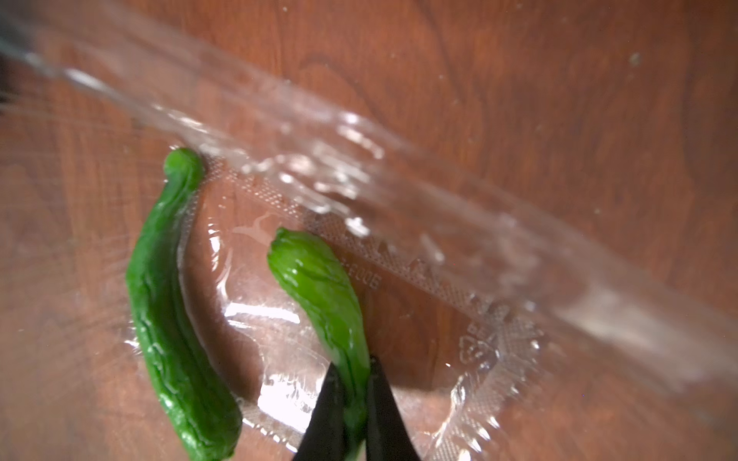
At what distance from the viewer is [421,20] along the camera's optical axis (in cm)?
7.1

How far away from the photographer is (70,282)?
0.103 m

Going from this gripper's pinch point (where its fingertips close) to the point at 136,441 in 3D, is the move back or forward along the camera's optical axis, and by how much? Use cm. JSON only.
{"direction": "forward", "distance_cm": 2.1}

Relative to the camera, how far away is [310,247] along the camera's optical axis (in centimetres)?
8.1

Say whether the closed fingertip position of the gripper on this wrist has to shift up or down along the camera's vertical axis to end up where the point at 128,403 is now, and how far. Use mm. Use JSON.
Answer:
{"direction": "down", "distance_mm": 20}

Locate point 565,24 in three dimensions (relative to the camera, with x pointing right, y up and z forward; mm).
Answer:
(53, 49, 67)

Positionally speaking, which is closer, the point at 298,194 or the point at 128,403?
the point at 298,194

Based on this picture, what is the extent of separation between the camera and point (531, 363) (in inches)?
3.44

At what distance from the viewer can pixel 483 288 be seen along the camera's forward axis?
0.084 m

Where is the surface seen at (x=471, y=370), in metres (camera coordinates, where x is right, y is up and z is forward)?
(0.039, -0.046, 0.091)

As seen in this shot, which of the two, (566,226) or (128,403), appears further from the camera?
(128,403)

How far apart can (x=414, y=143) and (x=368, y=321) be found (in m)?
0.058

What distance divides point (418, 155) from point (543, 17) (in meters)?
0.045

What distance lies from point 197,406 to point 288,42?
117 millimetres

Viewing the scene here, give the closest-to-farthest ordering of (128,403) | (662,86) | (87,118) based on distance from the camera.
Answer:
1. (662,86)
2. (87,118)
3. (128,403)

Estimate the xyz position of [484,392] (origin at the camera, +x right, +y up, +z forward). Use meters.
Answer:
(0.044, -0.054, 0.092)

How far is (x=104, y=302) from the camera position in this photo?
103 millimetres

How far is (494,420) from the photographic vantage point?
9.3cm

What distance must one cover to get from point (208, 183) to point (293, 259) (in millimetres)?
40

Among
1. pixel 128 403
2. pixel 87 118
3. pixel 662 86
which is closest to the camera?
pixel 662 86

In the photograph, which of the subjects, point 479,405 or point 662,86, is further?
point 479,405

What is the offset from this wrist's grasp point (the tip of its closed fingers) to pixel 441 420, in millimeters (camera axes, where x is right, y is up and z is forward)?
(29, -16, 1)

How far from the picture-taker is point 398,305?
0.292 feet

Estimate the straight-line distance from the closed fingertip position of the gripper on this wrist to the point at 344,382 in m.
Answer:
0.015

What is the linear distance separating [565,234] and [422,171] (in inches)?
1.83

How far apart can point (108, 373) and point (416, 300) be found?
0.133m

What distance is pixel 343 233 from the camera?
86 millimetres
